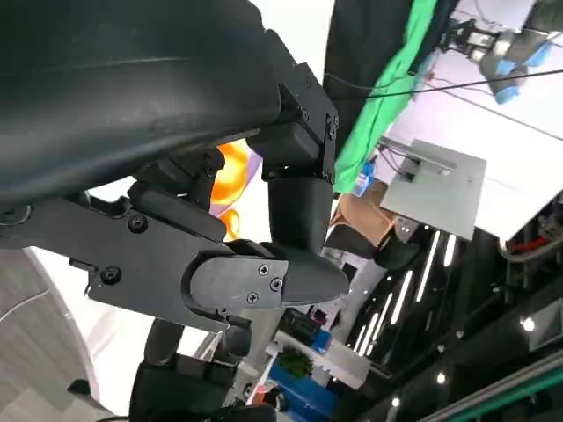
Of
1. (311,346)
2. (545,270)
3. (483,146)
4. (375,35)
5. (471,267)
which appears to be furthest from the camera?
(311,346)

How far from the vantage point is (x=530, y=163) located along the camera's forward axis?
203.2 centimetres

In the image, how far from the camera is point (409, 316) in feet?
18.21

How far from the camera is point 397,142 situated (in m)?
1.53

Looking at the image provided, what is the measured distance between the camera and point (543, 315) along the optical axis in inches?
131.27

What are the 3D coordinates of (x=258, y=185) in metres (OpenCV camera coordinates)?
(-0.049, -0.047, 0.613)

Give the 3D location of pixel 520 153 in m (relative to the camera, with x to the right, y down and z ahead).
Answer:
(1.384, -0.350, 2.026)

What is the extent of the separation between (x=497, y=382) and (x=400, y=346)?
7.602 feet

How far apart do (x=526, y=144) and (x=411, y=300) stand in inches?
162.68

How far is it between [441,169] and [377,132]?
56.9cm

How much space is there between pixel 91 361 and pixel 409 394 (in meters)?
5.23

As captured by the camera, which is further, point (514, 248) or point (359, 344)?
point (359, 344)

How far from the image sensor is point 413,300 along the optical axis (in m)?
5.56

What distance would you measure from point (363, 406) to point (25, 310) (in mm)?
5876

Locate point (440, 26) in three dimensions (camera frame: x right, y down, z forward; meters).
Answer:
(0.476, -0.575, 1.058)

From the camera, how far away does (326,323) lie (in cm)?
652.1

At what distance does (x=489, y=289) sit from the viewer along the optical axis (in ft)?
14.87

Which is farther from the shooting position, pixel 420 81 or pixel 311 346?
pixel 311 346

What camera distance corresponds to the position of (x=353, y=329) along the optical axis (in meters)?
6.45

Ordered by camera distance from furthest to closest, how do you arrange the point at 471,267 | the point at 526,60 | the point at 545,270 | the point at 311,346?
1. the point at 311,346
2. the point at 471,267
3. the point at 545,270
4. the point at 526,60

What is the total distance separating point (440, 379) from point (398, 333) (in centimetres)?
131.9

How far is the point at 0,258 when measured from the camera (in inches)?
39.08

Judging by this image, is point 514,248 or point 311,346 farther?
point 311,346
